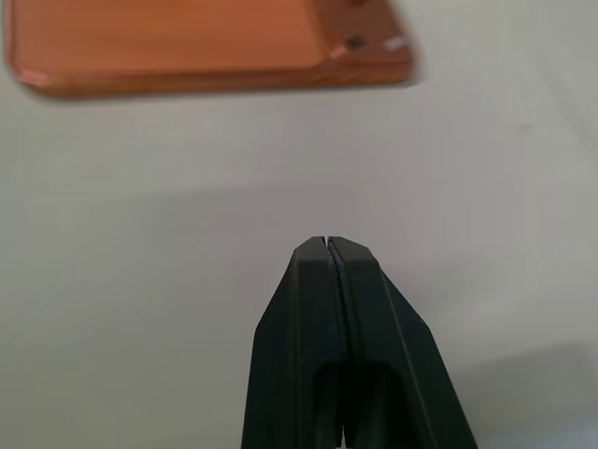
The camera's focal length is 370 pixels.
Which one is closer up, the spot at (408, 63) or the spot at (360, 418)?
Answer:
spot at (360, 418)
Which one is closer up, the spot at (259, 79) or the spot at (333, 254)?
Answer:
spot at (333, 254)
Which one is closer up, the spot at (379, 86) or the spot at (338, 278)?
Answer:
spot at (338, 278)
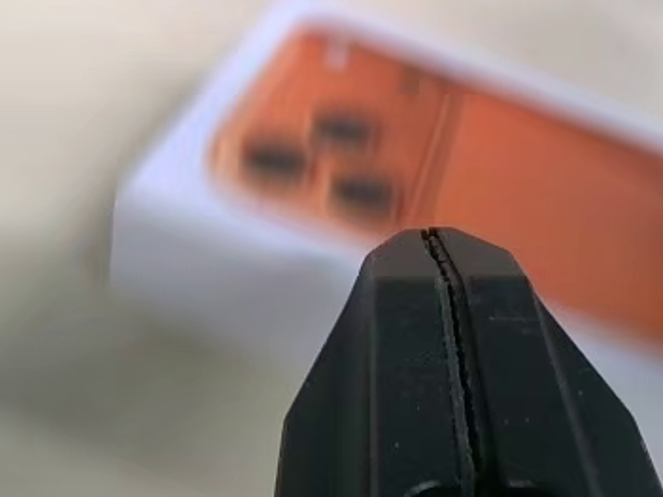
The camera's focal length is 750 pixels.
Which one is closer up, the spot at (399, 114) or the spot at (563, 411)?
Answer:
spot at (563, 411)
Which one is closer up, the spot at (263, 108) or the spot at (314, 401)?
Answer:
spot at (314, 401)
Which one is closer up, the spot at (501, 394) or the spot at (367, 50)?
Answer:
spot at (501, 394)
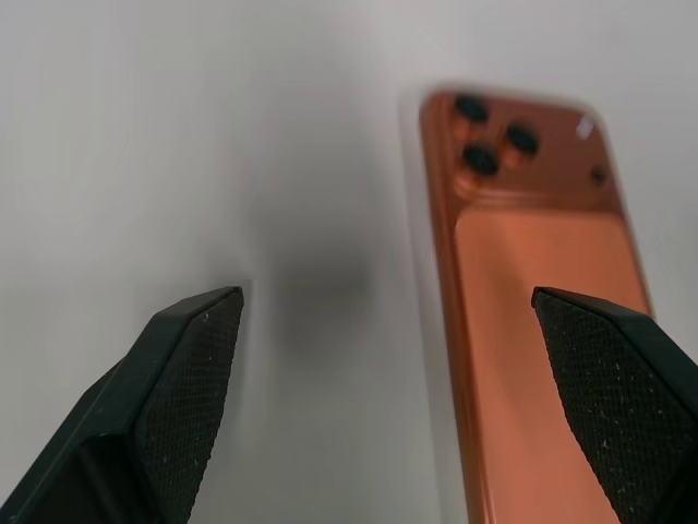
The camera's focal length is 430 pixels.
Which one is closer up, the spot at (444, 284) or the spot at (212, 328)?
Answer:
spot at (212, 328)
Which one is closer up, the spot at (495, 462) or the spot at (397, 99)?
Answer:
spot at (495, 462)
Which one is closer up, the spot at (369, 158) or the spot at (437, 459)?
Answer:
spot at (437, 459)
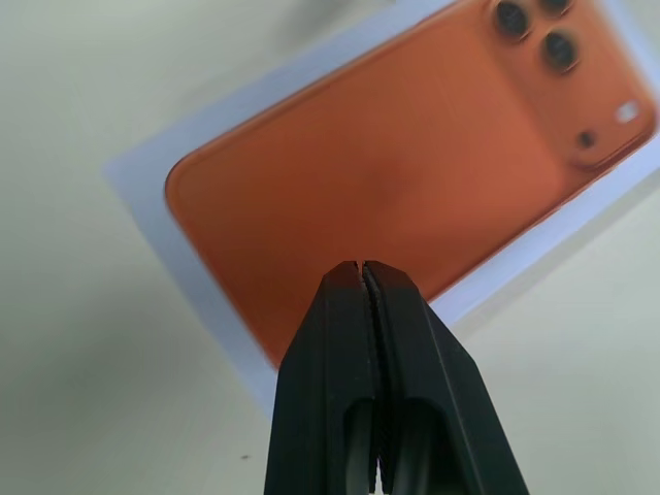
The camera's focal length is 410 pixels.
Which one is closer up, the spot at (491, 19) or the spot at (482, 415)?
Answer:
spot at (482, 415)
Which one is closer up, the spot at (480, 33) or the spot at (384, 396)?
Answer:
spot at (384, 396)
Which one is closer up, the spot at (547, 76) or the spot at (208, 248)?
Answer:
spot at (208, 248)
